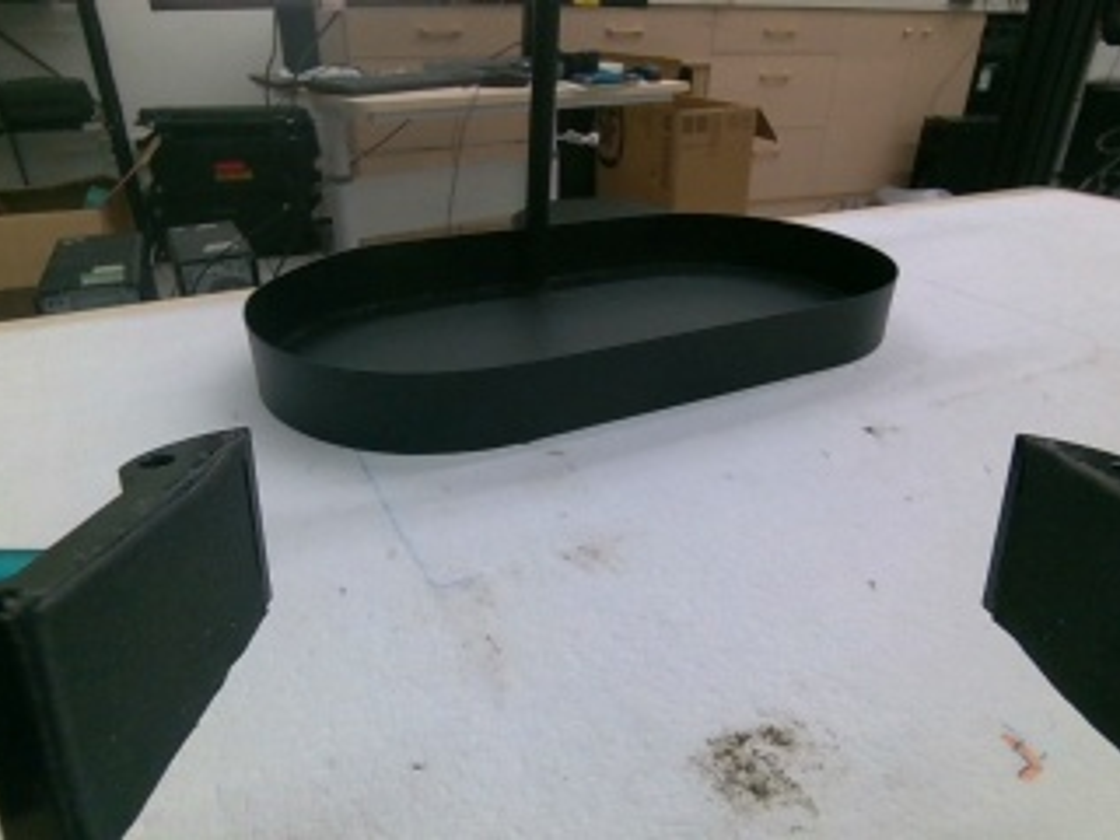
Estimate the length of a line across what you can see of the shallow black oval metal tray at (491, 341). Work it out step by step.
Physical span ≈ 25.7 cm
Edges: (255, 367), (891, 293)
Apparent span = √((891 - 255)² + (367 - 293)²) = 640 px
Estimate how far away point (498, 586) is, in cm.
20.2
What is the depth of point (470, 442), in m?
0.261
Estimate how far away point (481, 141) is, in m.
1.970
